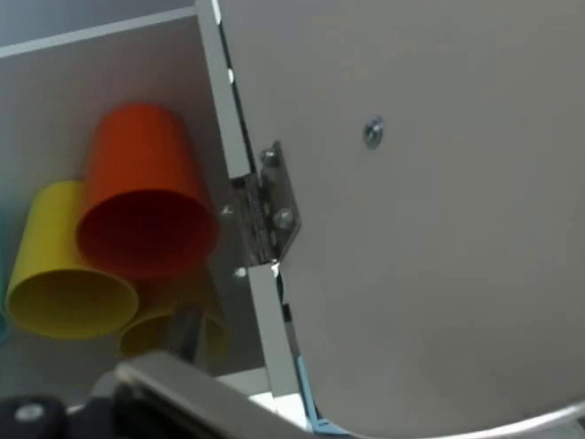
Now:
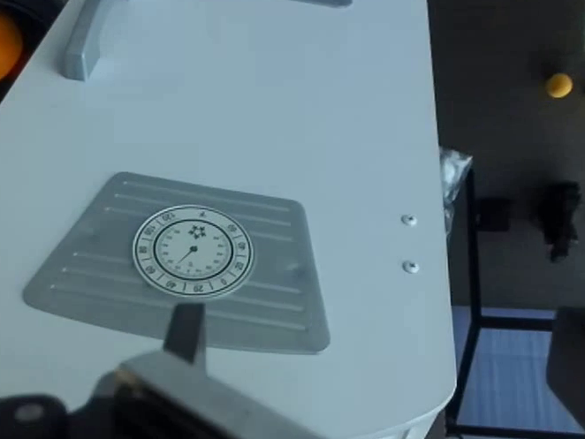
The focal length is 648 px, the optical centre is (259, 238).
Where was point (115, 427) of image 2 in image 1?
on the gripper
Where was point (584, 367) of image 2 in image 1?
on the gripper
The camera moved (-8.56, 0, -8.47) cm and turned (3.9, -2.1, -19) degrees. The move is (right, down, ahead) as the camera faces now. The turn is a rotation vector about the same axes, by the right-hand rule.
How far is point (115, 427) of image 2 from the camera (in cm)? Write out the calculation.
Same point in image 1: it moves with the camera, so can't triangulate
Depth by eye ~ 10.8 cm
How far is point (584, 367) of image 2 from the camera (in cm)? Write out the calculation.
Same point in image 1: it moves with the camera, so can't triangulate
Depth by eye ~ 14.7 cm
